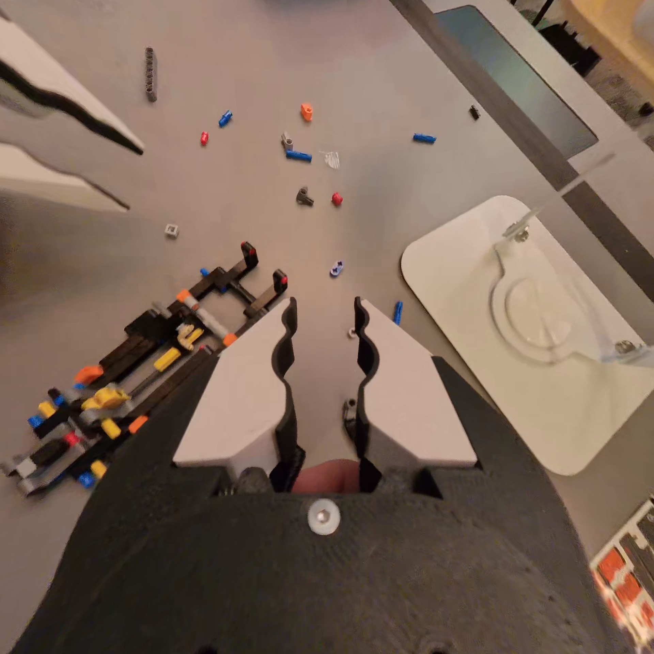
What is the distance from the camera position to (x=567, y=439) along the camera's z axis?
0.222 metres

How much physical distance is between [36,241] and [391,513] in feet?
0.944

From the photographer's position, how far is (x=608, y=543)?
20.7cm

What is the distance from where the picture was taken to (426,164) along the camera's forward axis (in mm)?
283

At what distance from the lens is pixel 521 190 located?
0.966ft

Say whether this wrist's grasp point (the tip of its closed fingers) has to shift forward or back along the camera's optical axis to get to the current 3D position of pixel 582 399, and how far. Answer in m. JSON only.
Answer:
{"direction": "forward", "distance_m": 0.081}

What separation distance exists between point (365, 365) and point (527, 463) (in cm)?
5.9

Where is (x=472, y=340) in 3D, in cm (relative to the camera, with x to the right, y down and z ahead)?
(12.4, 1.1, 23.3)

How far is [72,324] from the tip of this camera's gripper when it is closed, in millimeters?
181

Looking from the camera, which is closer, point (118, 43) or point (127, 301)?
point (127, 301)

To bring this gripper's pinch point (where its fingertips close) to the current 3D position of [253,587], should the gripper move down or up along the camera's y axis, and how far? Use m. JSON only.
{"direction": "down", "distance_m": 0.054}

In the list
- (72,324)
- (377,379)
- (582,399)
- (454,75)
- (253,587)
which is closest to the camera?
(253,587)

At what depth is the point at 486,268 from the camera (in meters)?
0.255

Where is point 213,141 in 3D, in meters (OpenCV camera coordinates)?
(-0.103, -0.169, 0.250)

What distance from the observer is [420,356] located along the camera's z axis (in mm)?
93

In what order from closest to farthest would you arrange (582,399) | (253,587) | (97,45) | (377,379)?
(253,587)
(377,379)
(582,399)
(97,45)

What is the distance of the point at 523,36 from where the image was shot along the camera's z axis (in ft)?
1.225

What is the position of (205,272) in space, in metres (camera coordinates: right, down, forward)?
(-0.093, -0.041, 0.209)

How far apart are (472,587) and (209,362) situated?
0.271 feet

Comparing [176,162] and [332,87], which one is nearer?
[176,162]

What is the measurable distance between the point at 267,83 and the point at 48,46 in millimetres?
193

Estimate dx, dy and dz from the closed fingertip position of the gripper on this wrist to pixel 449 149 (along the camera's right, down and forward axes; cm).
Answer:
(13.1, -17.5, 14.2)

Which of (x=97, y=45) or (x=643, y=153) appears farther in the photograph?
(x=643, y=153)

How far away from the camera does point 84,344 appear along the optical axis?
18.8cm

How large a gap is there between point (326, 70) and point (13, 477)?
0.433m

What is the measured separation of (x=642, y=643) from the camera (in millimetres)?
192

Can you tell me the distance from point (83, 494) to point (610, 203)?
0.546 meters
